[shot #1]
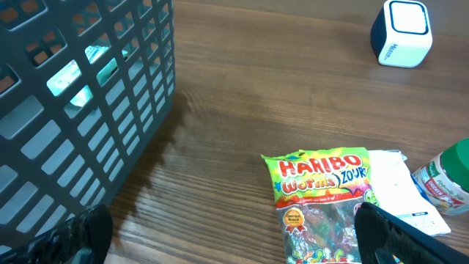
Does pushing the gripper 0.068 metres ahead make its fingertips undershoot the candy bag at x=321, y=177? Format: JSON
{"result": true}
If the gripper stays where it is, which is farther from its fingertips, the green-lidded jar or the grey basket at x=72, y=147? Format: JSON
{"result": "green-lidded jar"}
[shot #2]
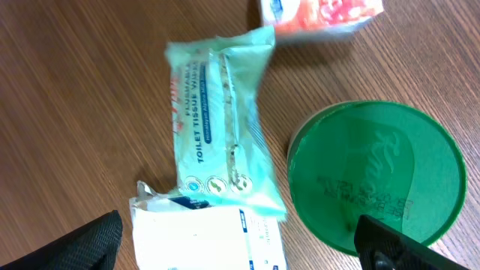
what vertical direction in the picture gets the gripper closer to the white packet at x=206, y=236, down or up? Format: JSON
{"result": "down"}
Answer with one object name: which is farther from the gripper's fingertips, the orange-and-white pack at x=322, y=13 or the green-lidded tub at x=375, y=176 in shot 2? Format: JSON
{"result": "orange-and-white pack"}
